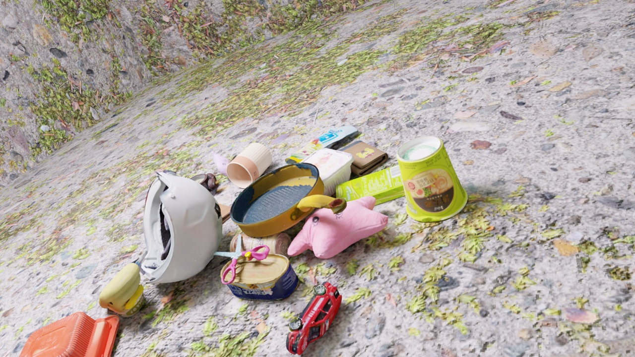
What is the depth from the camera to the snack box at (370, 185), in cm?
93.0
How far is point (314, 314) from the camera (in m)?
0.653
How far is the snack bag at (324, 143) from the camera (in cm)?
120.1
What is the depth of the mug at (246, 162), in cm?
122.9
